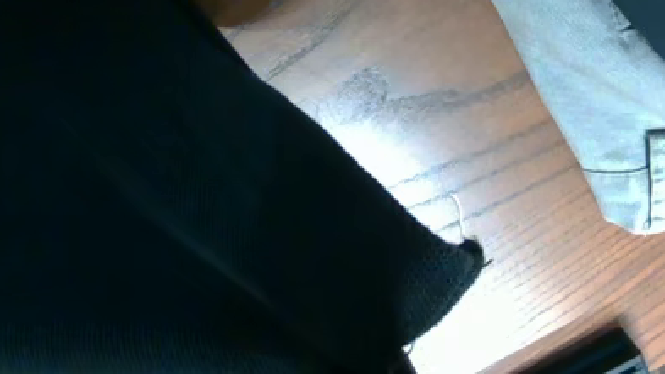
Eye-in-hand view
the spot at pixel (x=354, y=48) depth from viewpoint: 7.1 inches
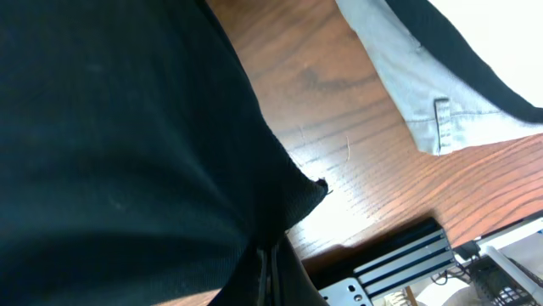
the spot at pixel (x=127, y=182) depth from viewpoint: 8.5 inches
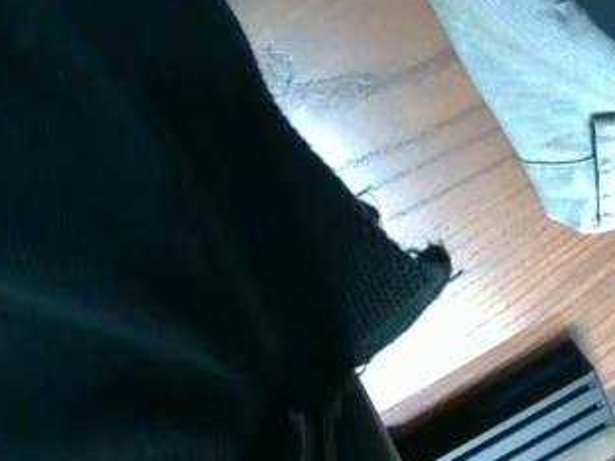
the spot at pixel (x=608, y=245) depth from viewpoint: 10.8 inches
